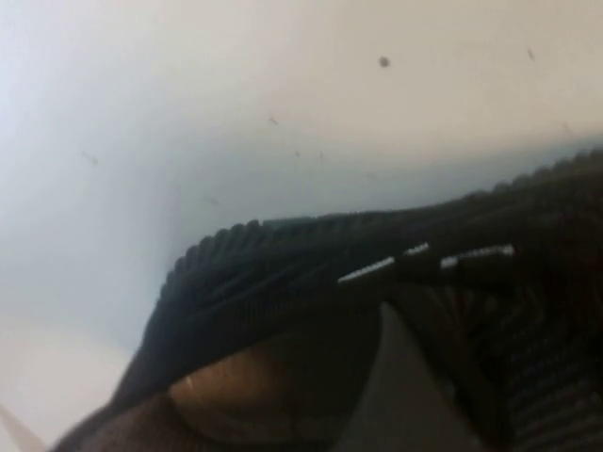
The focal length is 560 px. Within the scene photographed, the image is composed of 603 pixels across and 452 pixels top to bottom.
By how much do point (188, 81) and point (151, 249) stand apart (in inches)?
2.82

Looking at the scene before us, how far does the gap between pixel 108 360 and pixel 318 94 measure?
15.3 centimetres

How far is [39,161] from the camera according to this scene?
0.834 ft

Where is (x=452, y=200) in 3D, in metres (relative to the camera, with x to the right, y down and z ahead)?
(0.054, -0.011, 0.193)

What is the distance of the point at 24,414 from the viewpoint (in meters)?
0.28

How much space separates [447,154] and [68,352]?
193 millimetres

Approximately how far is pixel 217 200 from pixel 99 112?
2.55 inches

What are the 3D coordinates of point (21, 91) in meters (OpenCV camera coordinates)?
(-0.120, -0.062, 0.251)

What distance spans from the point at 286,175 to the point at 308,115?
2.4 centimetres

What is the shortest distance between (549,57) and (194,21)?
126 millimetres

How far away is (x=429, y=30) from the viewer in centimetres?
18.7

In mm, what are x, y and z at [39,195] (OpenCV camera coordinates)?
(-115, -17, 258)

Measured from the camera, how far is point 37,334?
0.27 meters

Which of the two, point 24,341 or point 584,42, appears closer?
point 584,42

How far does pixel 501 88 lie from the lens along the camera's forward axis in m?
0.18

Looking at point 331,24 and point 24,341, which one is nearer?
point 331,24

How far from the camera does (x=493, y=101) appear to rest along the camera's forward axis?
7.25 inches

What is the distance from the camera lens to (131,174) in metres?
0.24

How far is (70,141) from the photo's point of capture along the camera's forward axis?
0.812 feet

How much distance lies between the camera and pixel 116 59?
9.16 inches
